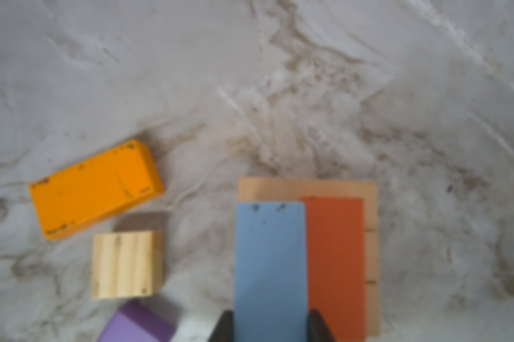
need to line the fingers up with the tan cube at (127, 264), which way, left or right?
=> left
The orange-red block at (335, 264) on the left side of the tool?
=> no
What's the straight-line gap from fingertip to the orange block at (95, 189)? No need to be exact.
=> 4 in
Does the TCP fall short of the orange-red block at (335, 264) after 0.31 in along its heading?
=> yes
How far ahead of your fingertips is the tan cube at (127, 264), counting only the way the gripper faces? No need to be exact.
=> 1 in
